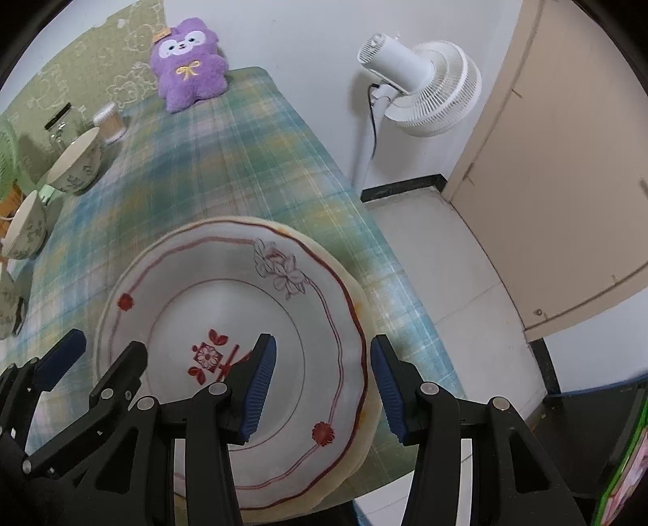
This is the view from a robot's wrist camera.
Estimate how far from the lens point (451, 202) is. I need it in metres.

1.153 m

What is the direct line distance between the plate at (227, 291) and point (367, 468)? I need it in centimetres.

16.1 cm

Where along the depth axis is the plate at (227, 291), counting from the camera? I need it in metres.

0.158 m

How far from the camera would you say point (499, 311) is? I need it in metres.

0.937 m

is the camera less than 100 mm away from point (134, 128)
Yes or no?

no

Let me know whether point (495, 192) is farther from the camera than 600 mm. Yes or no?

yes

